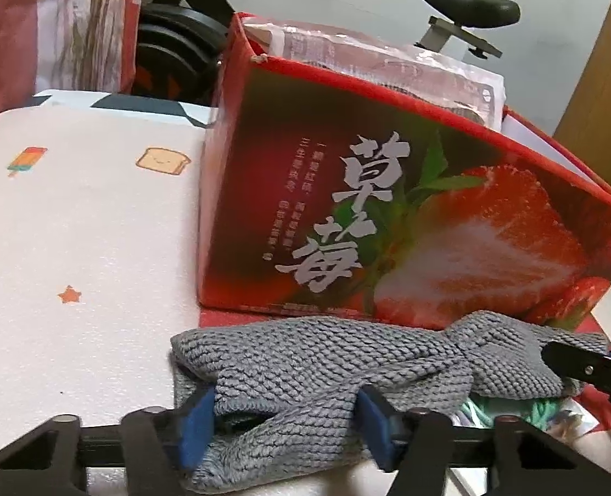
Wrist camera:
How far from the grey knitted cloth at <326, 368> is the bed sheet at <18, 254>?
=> The segment joining the bed sheet at <18, 254> and the grey knitted cloth at <326, 368> has a length of 0.177 meters.
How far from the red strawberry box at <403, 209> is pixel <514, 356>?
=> The segment joining pixel <514, 356> and the red strawberry box at <403, 209> has a length of 0.100 meters.
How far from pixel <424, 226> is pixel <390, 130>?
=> The segment joining pixel <390, 130> and pixel <424, 226> has a length of 0.052 meters.
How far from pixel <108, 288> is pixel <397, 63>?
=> The segment joining pixel <397, 63> and pixel <108, 288> has a length of 0.292 meters.
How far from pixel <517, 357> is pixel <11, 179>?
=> The segment joining pixel <11, 179> and pixel <517, 357> has a length of 0.345 meters.
